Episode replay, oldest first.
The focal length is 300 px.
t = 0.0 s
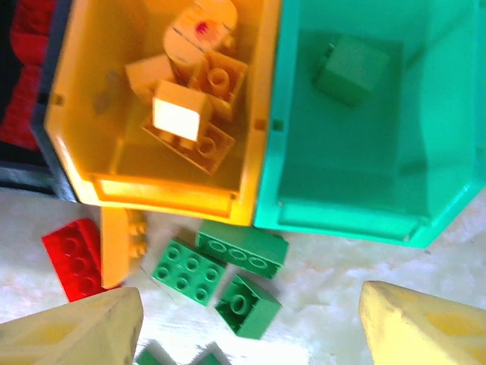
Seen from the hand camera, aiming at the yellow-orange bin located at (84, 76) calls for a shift up.
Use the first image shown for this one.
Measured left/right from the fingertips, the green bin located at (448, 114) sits 12.4 cm to the right.
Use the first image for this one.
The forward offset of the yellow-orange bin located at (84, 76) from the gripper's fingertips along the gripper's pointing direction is 11.7 cm.
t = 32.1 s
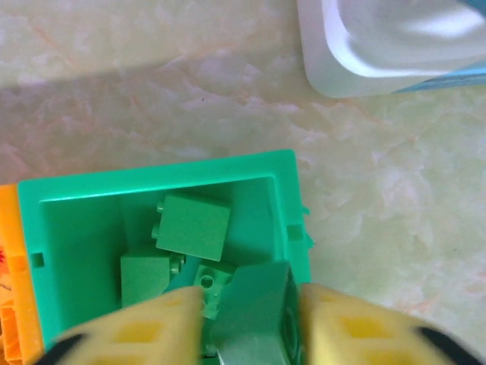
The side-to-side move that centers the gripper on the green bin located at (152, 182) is 4.1 cm to the left.
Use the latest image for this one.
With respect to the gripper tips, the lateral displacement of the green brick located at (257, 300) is 0.2 cm to the right.
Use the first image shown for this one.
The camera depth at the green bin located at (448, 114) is 18.1 cm.
